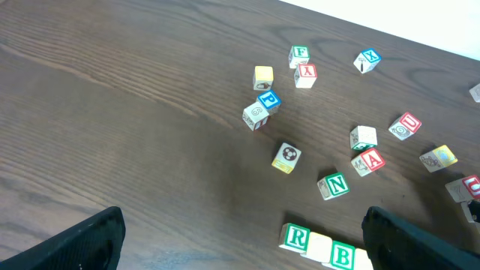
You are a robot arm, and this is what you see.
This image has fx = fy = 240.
Suppose someone mistakenly exchanged the positions of the plain-sided block at (362,134) and the pale block at (256,115). Would the plain-sided block at (362,134) end up on the right or left of the pale block at (256,115) from this camera's view? left
Sweeping the plain-sided block at (362,134) away from the pale wooden cube at (287,157) means moving it which way in the image, right or left? right
Suppose the picture is drawn on a screen starting at its top row. Which shows up first, the pale block at (256,115) or the pale wooden cube at (287,157)? the pale block
